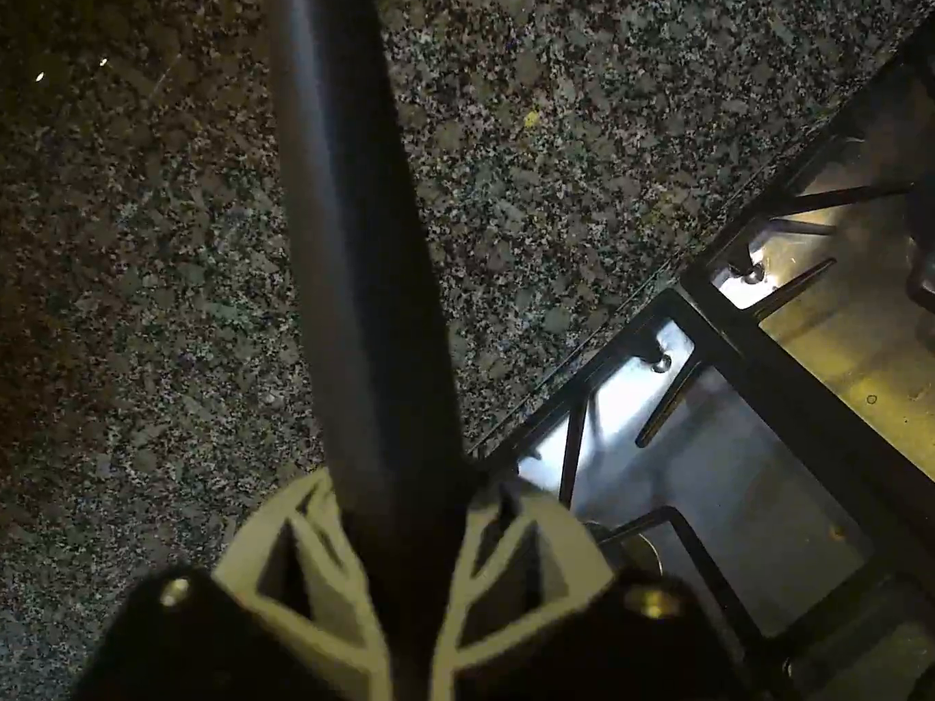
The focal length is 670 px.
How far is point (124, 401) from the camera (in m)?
0.504
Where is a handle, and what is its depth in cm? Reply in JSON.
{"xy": [357, 249], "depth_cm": 9.9}
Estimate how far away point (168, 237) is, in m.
0.461
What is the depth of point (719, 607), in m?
0.274
